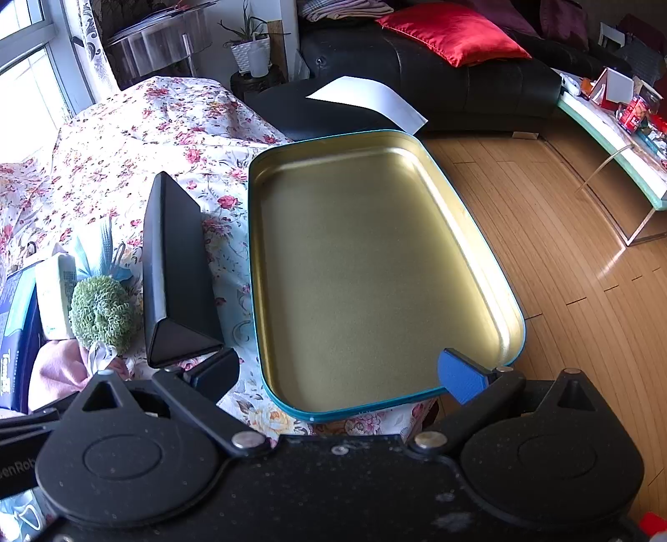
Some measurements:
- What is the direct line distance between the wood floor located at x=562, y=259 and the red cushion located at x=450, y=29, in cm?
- 79.1 cm.
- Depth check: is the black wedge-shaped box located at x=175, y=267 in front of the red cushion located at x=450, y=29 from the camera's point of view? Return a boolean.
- True
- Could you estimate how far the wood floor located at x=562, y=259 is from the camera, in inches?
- 28.2 in.
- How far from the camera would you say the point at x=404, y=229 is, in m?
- 0.298 m.
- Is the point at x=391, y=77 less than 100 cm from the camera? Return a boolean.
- True
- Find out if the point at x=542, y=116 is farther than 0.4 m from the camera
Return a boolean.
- True
